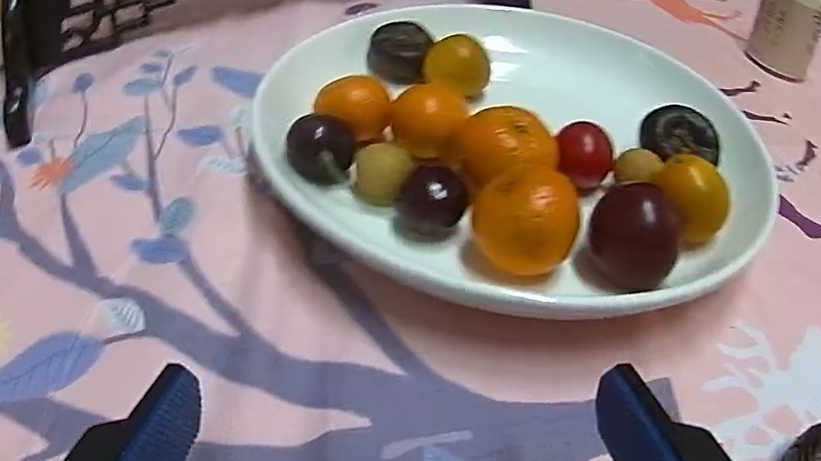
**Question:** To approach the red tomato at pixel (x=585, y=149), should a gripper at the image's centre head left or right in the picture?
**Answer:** right

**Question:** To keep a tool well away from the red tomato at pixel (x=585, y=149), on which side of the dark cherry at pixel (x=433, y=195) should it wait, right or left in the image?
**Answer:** left

